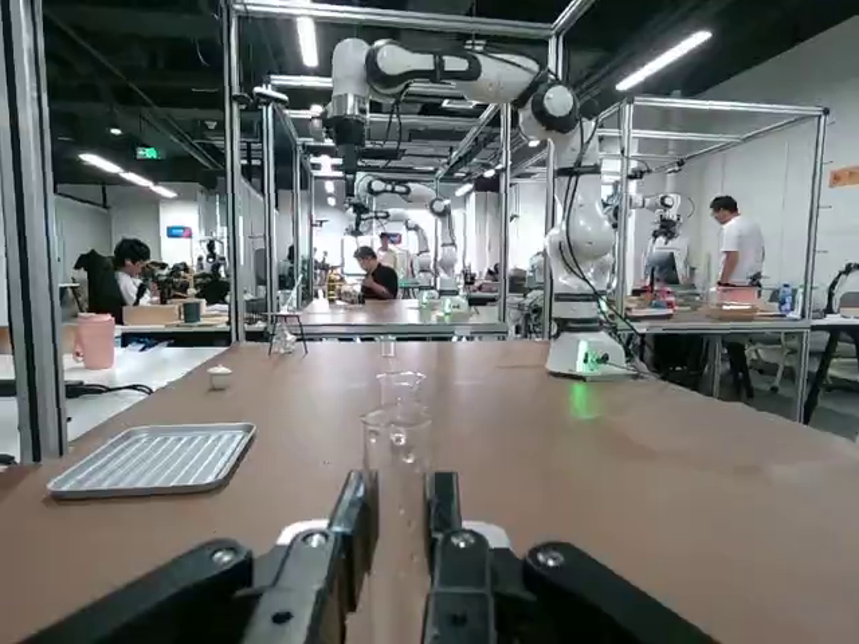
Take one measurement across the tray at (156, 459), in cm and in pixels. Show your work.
Real size ≈ 20.9 cm
Edges: (75, 464), (242, 455)
Size in pixels = √((242 − 75)² + (464 − 455)²) = 167 px
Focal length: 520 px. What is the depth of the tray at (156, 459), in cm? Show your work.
Depth = focal length × real size ÷ size in pixels = 520 × 20.9 ÷ 167 = 65.1 cm
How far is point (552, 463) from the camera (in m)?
0.706
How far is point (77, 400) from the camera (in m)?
1.066
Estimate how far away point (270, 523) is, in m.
0.533
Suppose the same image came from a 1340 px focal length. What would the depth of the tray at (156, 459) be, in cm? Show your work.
Depth = focal length × real size ÷ size in pixels = 1340 × 20.9 ÷ 167 = 167.7 cm
